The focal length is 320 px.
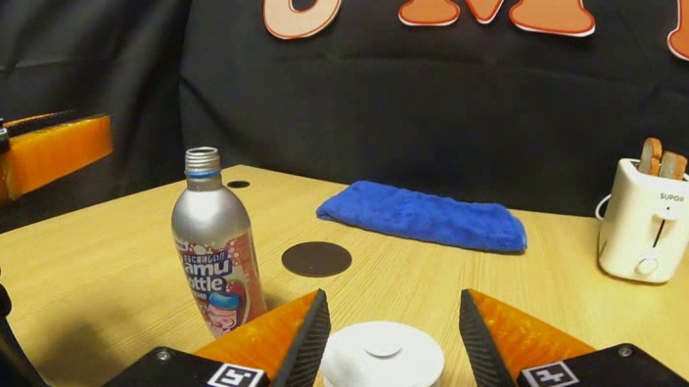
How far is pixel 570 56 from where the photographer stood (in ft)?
1.224

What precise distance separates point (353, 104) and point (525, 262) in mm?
493

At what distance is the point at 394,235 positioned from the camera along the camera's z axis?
50.0cm

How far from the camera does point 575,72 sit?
381mm

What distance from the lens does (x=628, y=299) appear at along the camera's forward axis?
24.2cm

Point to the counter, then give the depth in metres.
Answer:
(544,271), 0.355 metres

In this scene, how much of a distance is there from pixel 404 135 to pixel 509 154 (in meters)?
0.216

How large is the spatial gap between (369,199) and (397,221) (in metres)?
0.106

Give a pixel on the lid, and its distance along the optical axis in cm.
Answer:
(383, 365), 16.7 cm

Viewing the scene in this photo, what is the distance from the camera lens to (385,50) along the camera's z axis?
0.567m

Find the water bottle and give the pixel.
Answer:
(214, 254)

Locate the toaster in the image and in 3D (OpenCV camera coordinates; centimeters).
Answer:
(647, 220), at (35.4, 5.2, 24.0)

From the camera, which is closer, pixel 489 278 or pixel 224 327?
pixel 224 327

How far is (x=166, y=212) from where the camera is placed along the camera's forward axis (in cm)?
58.0

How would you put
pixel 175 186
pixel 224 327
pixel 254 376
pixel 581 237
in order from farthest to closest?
1. pixel 175 186
2. pixel 581 237
3. pixel 224 327
4. pixel 254 376

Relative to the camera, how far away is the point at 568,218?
1.639 feet

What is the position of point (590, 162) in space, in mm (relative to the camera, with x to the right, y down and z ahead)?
(438, -51, 432)

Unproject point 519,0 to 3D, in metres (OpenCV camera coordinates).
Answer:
(0.293, -0.377, 0.378)

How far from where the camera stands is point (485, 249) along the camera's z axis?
43.3 cm

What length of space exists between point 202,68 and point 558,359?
1.153 metres

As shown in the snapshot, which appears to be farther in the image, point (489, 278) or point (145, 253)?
point (145, 253)
